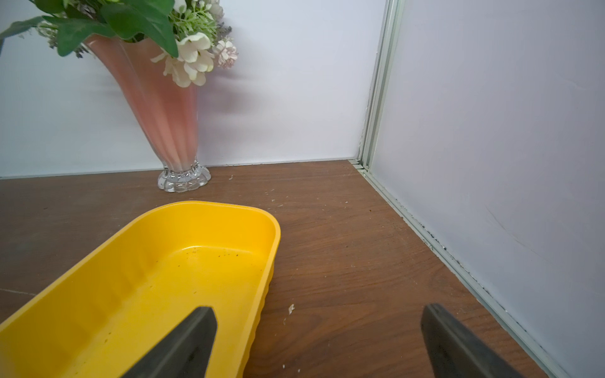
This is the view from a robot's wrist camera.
Of the spot at 534,98 and the spot at 479,214, the shallower in depth is the spot at 534,98.
Between the spot at 481,47 and the spot at 123,335, the one that comes first in depth is the spot at 123,335.
The z-distance from the camera to the spot at 260,77 is 0.475 m.
The distance between the lens and the spot at 549,89 is 0.230 m.
